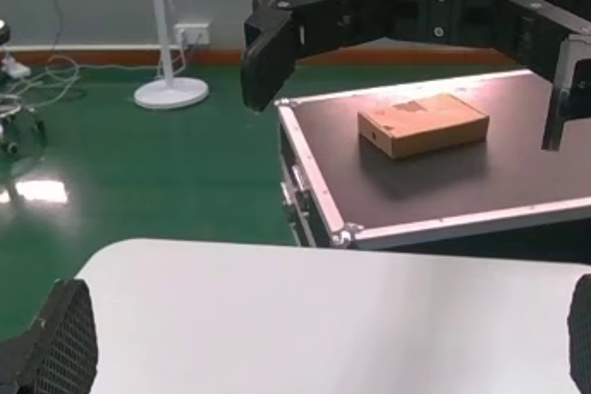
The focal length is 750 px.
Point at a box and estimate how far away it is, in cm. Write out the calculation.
Position in the image: (411, 128)
Opposite edges: (362, 138), (479, 112)
Apparent size = sqrt((479 - 362)**2 + (138 - 112)**2) = 120 px
Physical size ~ 25.8 cm
Depth = focal length * physical size / apparent size = 750 * 25.8 / 120 = 161.2 cm
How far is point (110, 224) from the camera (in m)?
2.274
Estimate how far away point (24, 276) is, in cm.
204.7
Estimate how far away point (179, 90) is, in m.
2.992
